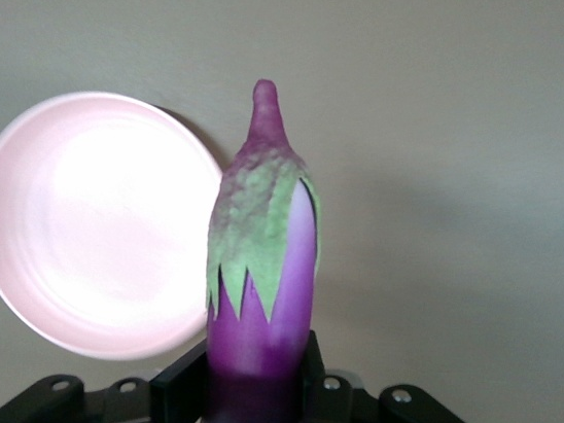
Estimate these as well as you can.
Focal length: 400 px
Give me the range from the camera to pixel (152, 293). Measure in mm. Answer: Approx. 316mm.
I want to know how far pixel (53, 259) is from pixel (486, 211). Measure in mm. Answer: Approx. 340mm.
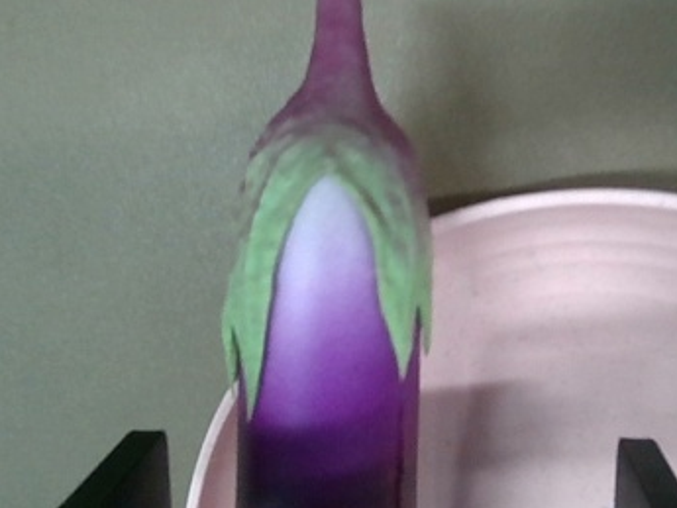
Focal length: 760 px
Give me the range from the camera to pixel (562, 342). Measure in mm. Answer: Approx. 177mm.
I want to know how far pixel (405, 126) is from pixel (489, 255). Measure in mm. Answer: Approx. 39mm.
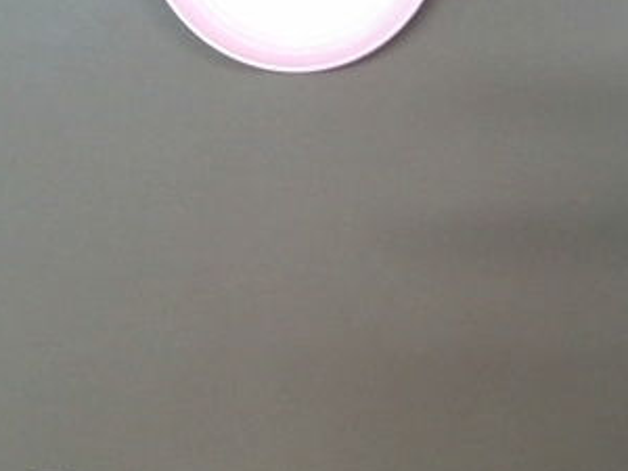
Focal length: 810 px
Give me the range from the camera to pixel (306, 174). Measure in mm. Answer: Approx. 586mm.
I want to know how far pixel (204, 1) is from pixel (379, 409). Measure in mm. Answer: Approx. 329mm.
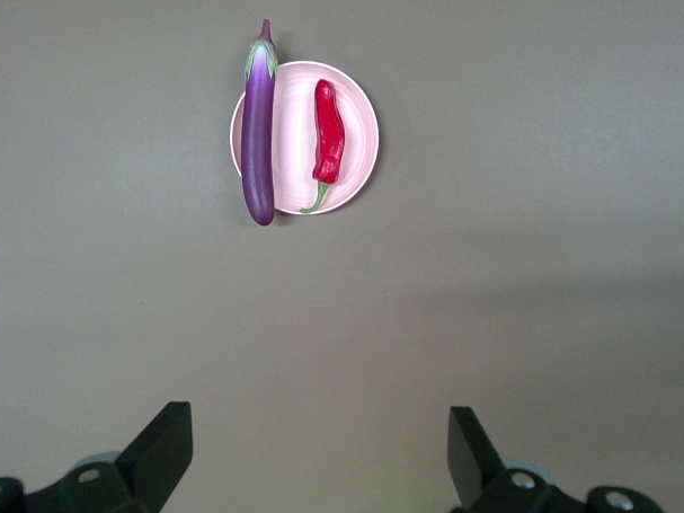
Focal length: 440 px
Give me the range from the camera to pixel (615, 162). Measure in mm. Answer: Approx. 592mm.
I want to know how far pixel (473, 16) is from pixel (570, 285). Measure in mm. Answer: Approx. 392mm.
